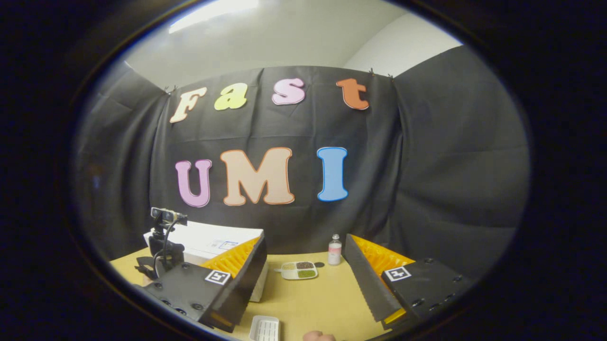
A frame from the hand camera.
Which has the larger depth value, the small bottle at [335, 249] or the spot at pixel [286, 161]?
spot at pixel [286, 161]
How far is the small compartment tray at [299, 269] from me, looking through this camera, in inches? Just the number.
21.7
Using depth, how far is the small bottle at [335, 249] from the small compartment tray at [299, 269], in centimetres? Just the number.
19.1
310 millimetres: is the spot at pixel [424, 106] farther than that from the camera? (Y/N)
Y.
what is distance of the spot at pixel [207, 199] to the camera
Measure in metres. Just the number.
0.704
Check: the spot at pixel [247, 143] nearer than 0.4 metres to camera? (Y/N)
N.
